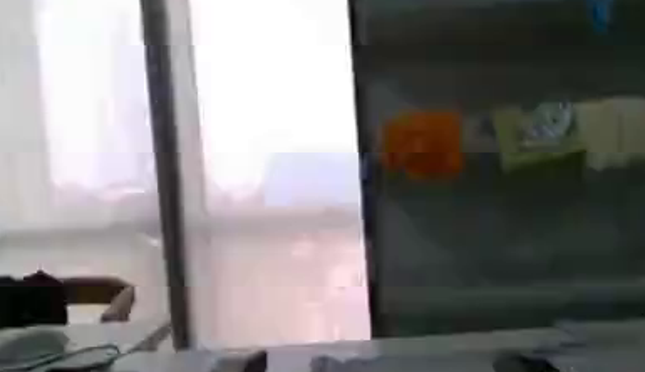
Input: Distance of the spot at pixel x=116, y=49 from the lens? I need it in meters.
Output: It's roughly 2.000 meters from the lens.
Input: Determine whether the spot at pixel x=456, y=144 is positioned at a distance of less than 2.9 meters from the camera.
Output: Yes
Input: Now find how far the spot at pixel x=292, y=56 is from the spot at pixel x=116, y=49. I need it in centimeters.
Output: Roughly 63.1 centimeters in a straight line.
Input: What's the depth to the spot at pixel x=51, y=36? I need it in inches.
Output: I'd say 79.6 inches.
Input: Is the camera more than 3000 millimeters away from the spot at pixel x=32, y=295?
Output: No
